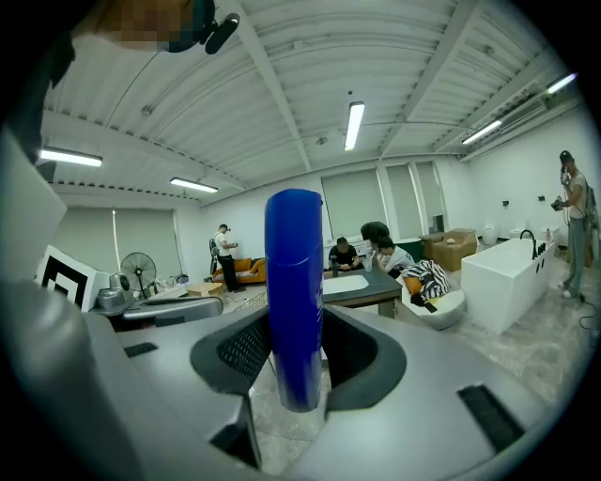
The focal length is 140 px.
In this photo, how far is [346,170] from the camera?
137.33 inches

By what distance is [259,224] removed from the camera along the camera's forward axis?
4.06m

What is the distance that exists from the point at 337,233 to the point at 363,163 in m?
2.03

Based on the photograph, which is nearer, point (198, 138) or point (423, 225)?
point (198, 138)

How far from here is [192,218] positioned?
397.8 centimetres

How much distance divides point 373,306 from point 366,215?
8.184ft

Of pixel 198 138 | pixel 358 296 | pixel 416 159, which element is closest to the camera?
pixel 358 296

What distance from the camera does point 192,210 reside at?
3.95 m

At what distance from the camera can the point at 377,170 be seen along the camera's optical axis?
10.885 feet

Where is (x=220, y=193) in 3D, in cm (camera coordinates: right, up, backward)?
(-259.1, 145.9, -409.8)

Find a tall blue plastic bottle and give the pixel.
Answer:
[293,281]

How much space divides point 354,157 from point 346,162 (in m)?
0.23

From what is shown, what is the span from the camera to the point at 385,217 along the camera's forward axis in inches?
134.75

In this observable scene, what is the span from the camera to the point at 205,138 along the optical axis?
1685mm

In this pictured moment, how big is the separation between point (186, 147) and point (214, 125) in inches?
27.41

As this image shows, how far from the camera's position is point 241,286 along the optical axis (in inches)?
143.52

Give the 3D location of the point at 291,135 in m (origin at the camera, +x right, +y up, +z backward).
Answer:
(-0.160, 1.813, -2.183)

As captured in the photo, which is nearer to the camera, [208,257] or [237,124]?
[237,124]
